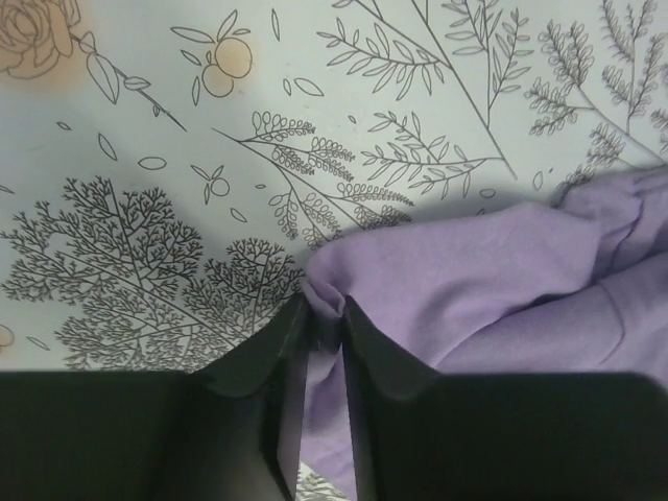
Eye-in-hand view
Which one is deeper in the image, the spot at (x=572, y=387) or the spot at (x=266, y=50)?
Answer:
The spot at (x=266, y=50).
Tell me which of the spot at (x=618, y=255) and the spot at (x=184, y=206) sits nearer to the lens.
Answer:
The spot at (x=184, y=206).
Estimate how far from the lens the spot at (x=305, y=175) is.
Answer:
12.9 centimeters.
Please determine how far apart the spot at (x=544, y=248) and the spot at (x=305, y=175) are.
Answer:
9.3 centimeters.
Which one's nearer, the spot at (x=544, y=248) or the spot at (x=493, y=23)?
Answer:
The spot at (x=493, y=23).
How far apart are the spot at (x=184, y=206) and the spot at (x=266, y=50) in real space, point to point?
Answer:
5.1 centimeters.
